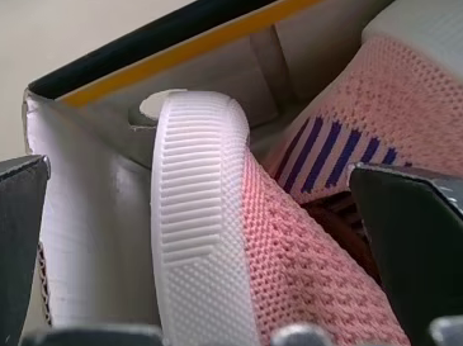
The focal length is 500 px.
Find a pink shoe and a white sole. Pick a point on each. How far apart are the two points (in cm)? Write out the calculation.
Pink shoe: at (246, 266), depth ≈ 10.3 cm
White sole: at (201, 140), depth ≈ 11.7 cm
Difference across the image ≈ 2.8 cm
Depth difference = 11.7 - 10.3 = 1.4 cm
Distance = √(difference across the image² + depth difference²) = √(2.8² + 1.4²) = 3.1 cm
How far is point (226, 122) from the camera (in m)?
0.12
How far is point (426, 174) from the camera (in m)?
0.08
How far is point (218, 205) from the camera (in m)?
0.11
